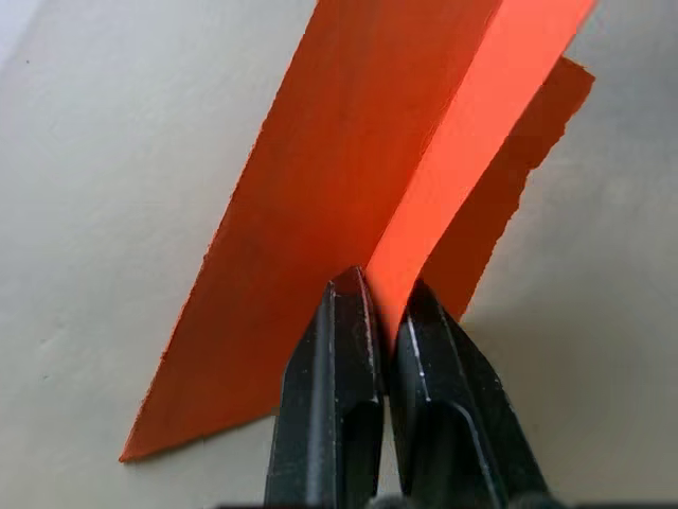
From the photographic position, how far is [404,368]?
67 mm

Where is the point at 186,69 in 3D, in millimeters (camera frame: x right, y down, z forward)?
(-56, -68, 153)

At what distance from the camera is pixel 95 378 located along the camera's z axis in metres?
0.114

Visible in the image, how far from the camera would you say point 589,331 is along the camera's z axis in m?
0.112

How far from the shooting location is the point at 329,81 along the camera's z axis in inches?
3.56

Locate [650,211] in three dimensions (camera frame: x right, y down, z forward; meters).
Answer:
(0.093, -0.012, 0.123)

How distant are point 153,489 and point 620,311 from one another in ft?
0.432

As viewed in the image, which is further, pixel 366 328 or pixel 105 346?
pixel 105 346

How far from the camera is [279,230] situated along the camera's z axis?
0.095 metres

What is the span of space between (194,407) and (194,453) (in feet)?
0.037

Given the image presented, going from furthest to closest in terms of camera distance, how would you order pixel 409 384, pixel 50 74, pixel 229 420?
pixel 50 74, pixel 229 420, pixel 409 384

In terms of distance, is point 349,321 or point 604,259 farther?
point 604,259

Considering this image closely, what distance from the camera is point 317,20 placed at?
8.8 centimetres

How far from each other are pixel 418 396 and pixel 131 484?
0.086 m

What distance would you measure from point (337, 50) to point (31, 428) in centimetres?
12.6

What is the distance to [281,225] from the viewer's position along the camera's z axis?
0.095 metres

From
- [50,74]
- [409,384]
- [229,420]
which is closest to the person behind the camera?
[409,384]

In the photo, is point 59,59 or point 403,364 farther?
point 59,59

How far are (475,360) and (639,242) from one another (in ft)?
0.289

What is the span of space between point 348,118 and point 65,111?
0.121 metres

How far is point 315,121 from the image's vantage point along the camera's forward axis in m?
0.092

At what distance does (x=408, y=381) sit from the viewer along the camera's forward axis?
0.064m

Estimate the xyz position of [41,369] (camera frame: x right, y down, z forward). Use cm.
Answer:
(-8.5, 3.3, 11.8)
